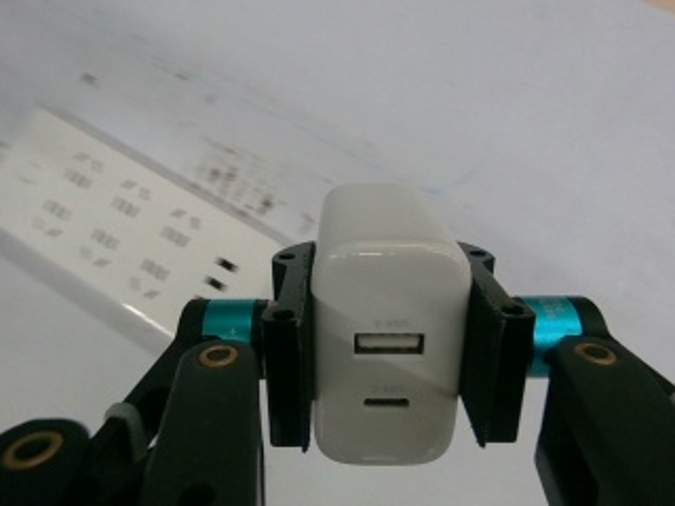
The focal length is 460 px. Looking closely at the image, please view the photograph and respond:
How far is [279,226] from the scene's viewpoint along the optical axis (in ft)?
1.05

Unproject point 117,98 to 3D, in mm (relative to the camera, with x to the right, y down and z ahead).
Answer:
(-167, -118, 343)

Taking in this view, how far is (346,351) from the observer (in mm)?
91

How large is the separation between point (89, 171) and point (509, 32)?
30.8 centimetres

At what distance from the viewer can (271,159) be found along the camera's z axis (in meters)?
0.33

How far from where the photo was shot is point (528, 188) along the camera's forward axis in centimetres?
31.0

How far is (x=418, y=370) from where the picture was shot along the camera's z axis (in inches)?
3.67

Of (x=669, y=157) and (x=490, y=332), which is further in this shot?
(x=669, y=157)

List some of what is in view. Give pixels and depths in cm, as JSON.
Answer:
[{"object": "white USB charger", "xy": [391, 340], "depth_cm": 9.1}]

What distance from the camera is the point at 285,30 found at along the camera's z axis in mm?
343

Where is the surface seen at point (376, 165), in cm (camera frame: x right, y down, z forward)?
(2.7, -6.1, 32.1)

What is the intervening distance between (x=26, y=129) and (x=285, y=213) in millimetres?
190

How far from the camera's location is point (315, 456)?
293 mm

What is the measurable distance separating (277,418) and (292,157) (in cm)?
26.4

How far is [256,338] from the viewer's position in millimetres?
86

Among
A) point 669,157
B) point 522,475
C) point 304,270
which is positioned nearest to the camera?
point 304,270

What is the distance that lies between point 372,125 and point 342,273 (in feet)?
0.85

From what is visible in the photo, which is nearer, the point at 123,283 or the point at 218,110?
the point at 123,283
